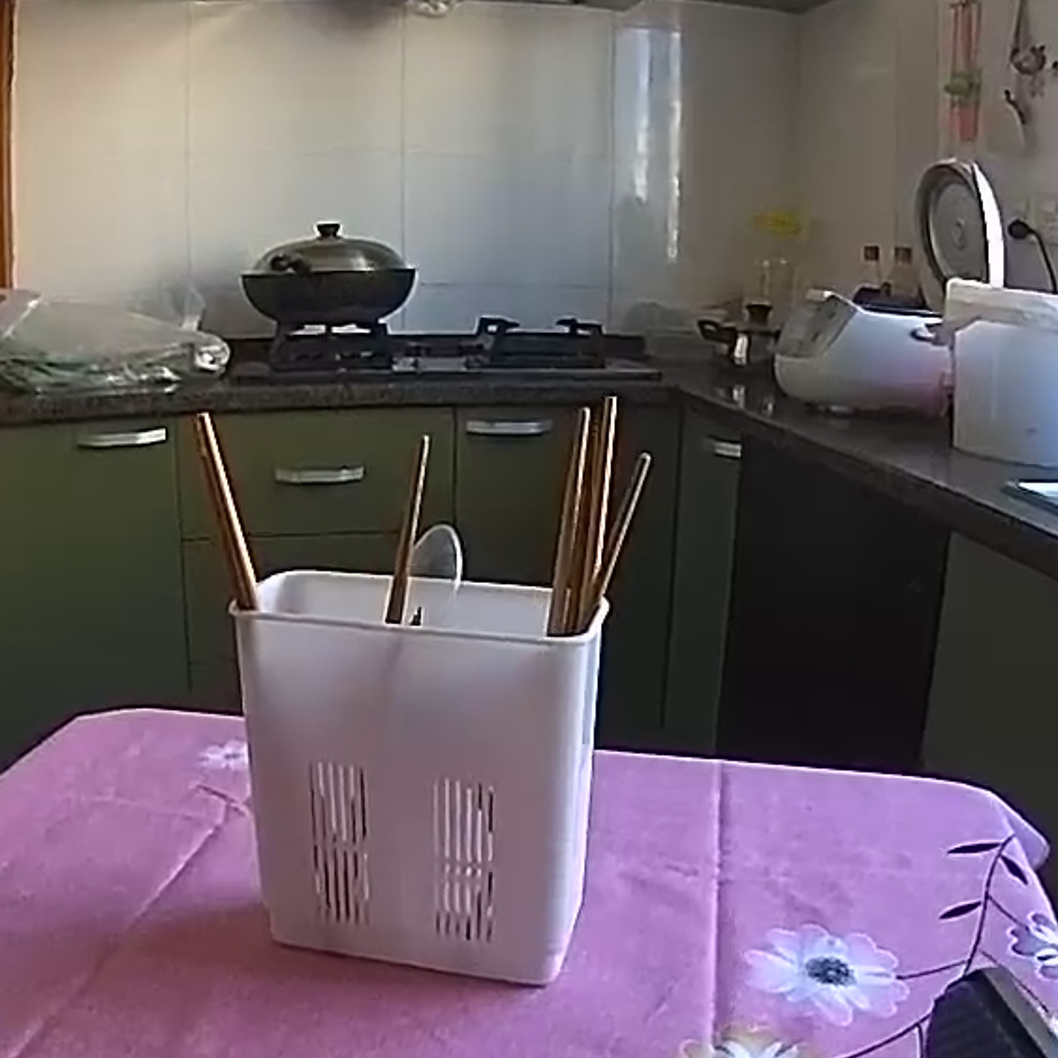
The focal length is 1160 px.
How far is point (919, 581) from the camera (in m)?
1.204
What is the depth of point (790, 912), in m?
0.530
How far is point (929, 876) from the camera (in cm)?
55.4
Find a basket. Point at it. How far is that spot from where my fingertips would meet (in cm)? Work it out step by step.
Where the fingertips would meet: at (450, 996), depth ≈ 12.9 cm
Basket: at (425, 763), depth ≈ 45.0 cm
Ahead = object depth - fingertip depth = 45.0 - 12.9 = 32.1 cm
Right of the fingertips ≈ -0.7 cm
Down from the fingertips ≈ -0.3 cm
Straight-line distance = sqrt(ahead^2 + right^2 + down^2) = sqrt(32.1^2 + (-0.7)^2 + (-0.3)^2) = 32.1 cm
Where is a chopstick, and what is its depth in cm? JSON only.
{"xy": [226, 510], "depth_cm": 43.3}
